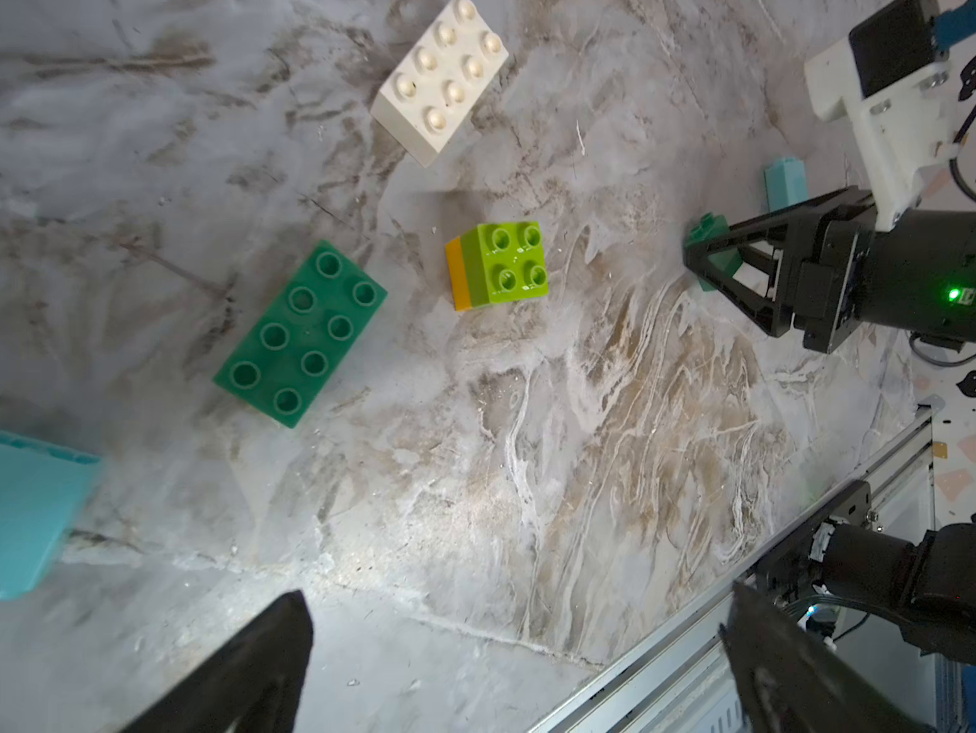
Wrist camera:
1. How much approach distance remains between the fingertips and the long dark green brick at pixel (299, 334), in mm?
88mm
2. What left/right and up/down correction puts the long dark green brick at pixel (299, 334) dead ahead of the jaws, in mm?
83mm left and 27mm up
